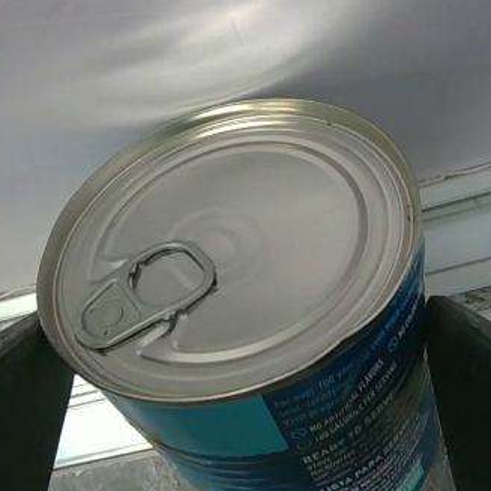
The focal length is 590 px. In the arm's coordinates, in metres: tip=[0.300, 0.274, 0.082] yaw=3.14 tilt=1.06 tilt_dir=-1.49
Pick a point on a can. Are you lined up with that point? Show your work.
Can: at (231, 281)
Spot straight below the gripper: (250, 312)
Error right in the image ≈ 0.002 m
Error up in the image ≈ 0.005 m
Image right, in the arm's axes = (cos(yaw), sin(yaw)) = (cos(3.14), sin(3.14)) = (-1.000, 0.002)
Image up, in the arm's axes = (-sin(yaw), cos(yaw)) = (-0.002, -1.000)
Move = error right × image right + error up × image up = 0.002 × (-1.000, 0.002) + 0.005 × (-0.002, -1.000) = (-0.002, -0.005) m
New position = tip + move = (0.300, 0.274) + (-0.002, -0.005) = (0.298, 0.269) m
Distance to move = √((-0.002)² + (-0.005)²) = 0.005 m
Lined up (within 0.02 m)? 0.005 < 0.02, so yes
